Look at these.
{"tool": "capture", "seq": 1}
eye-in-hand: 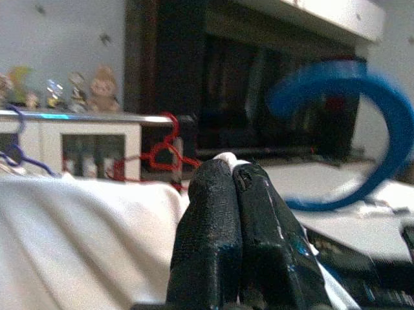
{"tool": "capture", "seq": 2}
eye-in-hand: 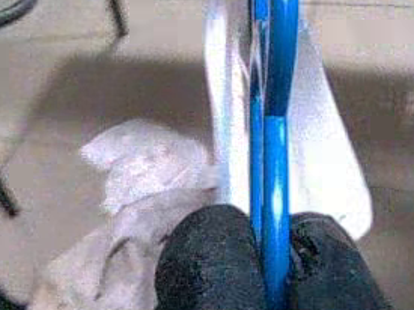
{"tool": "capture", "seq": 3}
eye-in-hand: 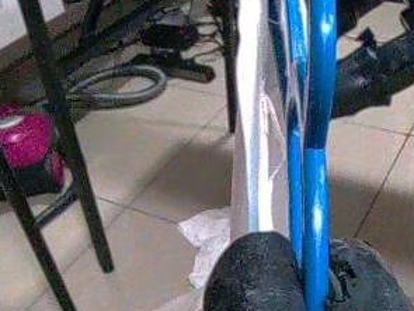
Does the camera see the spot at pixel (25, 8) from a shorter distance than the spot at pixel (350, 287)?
Nope.
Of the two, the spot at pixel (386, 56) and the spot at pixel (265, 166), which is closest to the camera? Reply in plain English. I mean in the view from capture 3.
The spot at pixel (265, 166) is nearer the lens.
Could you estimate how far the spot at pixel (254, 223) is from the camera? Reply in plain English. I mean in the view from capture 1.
Looks like 0.063 m.
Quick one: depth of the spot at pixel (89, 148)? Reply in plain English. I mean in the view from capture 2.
It's roughly 1.211 m from the lens.
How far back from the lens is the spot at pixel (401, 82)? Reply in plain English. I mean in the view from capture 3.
0.256 m or so.
